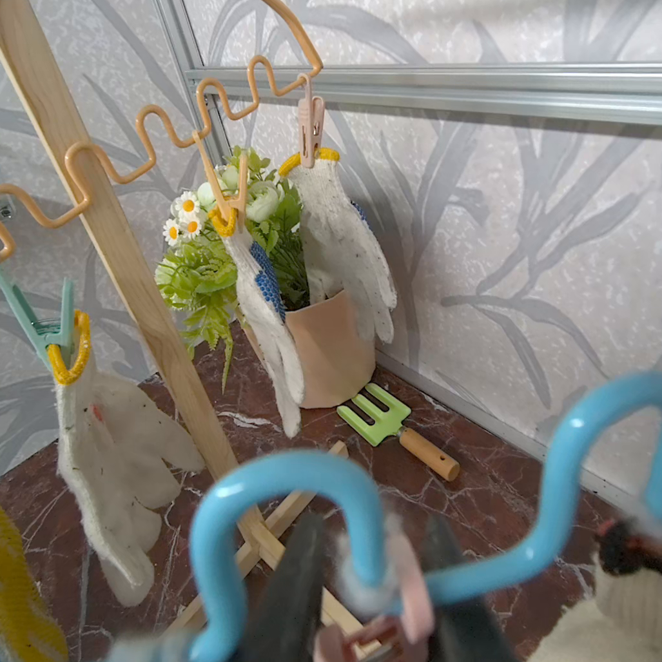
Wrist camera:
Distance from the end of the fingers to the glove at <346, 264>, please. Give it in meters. 0.382 m
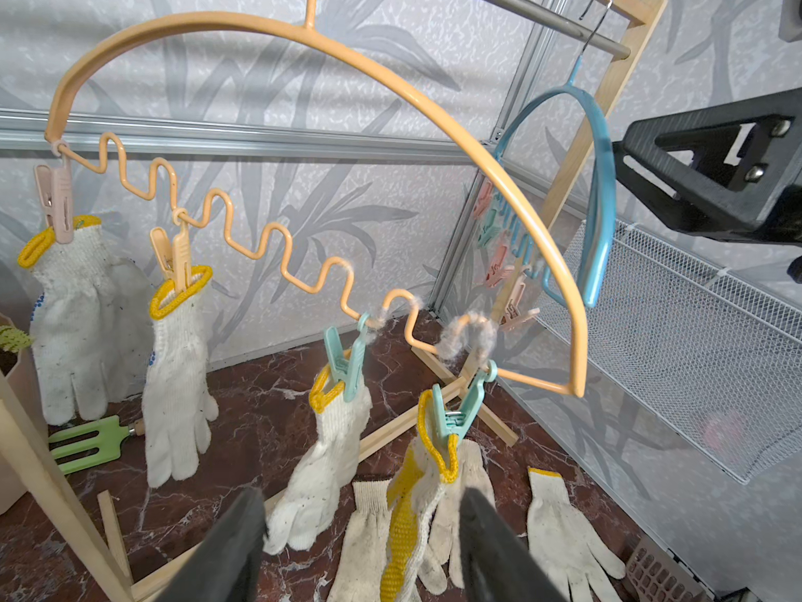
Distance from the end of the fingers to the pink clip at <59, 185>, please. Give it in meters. 0.299 m
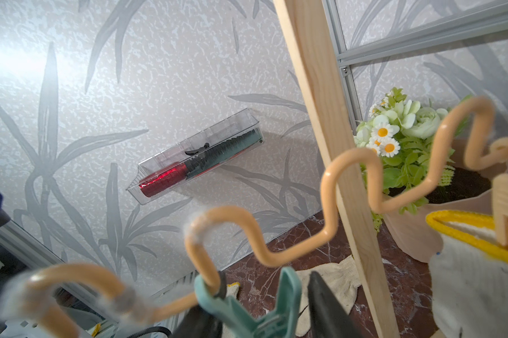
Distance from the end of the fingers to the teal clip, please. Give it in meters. 0.018 m
